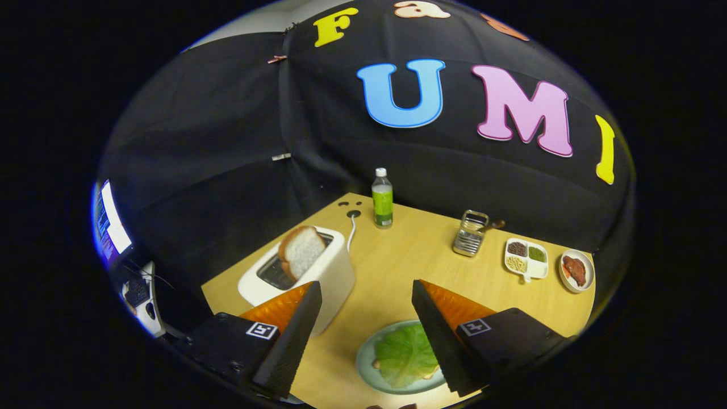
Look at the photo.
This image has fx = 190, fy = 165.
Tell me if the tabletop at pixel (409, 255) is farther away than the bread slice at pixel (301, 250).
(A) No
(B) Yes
(B) Yes
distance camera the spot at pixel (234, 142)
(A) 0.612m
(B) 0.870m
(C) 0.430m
(A) 0.612m
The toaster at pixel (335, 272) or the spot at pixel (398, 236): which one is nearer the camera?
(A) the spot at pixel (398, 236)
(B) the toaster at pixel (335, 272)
(B) the toaster at pixel (335, 272)
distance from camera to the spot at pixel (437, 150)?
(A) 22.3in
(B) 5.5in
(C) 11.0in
(A) 22.3in
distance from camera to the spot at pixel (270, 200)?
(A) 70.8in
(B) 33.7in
(B) 33.7in
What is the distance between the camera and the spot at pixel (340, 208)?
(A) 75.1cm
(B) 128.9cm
(A) 75.1cm
